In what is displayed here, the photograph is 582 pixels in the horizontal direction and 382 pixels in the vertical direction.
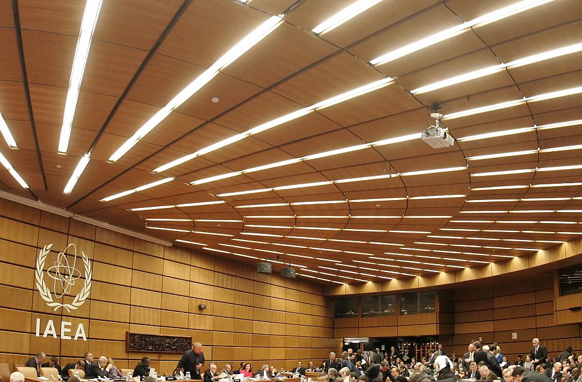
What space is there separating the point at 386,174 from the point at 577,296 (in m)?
13.6

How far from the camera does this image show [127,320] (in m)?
18.6

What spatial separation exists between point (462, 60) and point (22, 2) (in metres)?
5.01

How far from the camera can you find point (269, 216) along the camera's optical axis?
1606 cm

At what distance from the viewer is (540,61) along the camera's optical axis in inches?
301

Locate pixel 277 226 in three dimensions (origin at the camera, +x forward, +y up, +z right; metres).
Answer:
(17.32, -1.01, -0.38)

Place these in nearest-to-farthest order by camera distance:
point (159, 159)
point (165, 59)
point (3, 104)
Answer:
point (165, 59), point (3, 104), point (159, 159)

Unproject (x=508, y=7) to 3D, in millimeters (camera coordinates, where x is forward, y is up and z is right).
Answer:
(6545, 1903, 2257)

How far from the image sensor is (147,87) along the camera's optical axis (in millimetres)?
8514

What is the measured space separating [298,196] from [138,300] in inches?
310

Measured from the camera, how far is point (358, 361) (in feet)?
90.6

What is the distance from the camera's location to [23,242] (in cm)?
1549

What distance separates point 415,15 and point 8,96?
233 inches

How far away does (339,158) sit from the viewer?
36.9 feet

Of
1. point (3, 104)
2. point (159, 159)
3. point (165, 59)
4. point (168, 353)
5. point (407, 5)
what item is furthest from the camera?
point (168, 353)

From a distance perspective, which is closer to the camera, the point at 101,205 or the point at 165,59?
the point at 165,59

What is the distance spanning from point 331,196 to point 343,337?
63.1ft

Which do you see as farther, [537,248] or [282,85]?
[537,248]

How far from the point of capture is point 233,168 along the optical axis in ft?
39.6

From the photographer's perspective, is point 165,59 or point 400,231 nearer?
point 165,59

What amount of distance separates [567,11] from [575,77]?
5.72ft

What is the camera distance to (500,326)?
1058 inches

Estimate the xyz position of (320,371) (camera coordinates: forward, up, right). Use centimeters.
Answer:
(2477, -727, 118)
